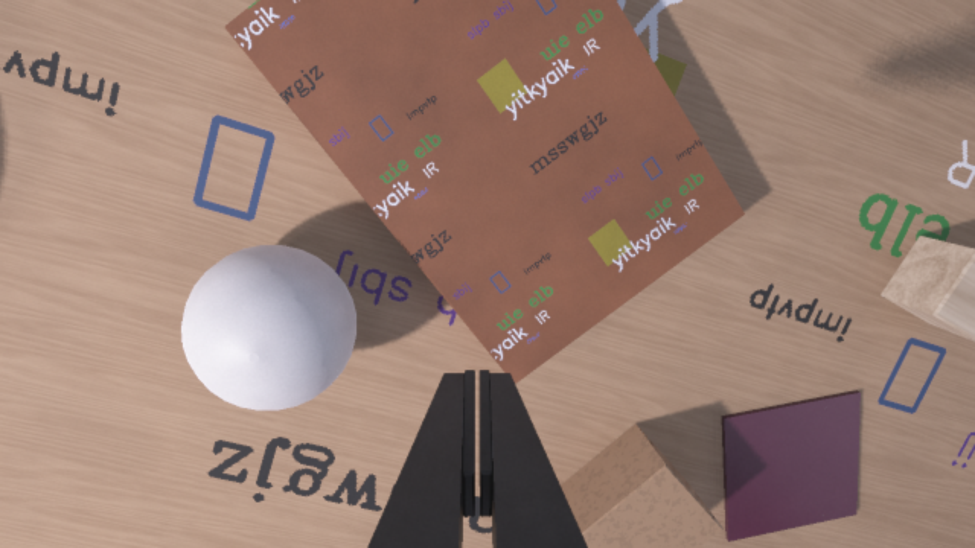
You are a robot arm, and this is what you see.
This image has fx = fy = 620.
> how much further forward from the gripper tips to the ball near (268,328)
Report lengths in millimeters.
99 mm.
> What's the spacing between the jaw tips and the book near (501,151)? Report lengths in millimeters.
170 mm.
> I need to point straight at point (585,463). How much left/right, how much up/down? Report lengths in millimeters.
59 mm right, 182 mm down.
